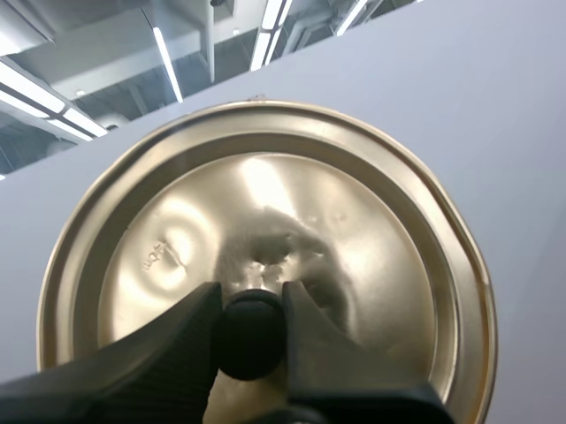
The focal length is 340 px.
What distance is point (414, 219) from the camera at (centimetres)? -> Approximately 14.3 centimetres.
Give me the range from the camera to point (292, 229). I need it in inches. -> Roughly 5.7 inches.
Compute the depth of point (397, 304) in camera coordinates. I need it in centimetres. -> The depth is 14.1 centimetres.
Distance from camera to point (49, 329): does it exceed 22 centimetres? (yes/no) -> No.
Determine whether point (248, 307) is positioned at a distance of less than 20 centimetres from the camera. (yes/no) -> Yes.
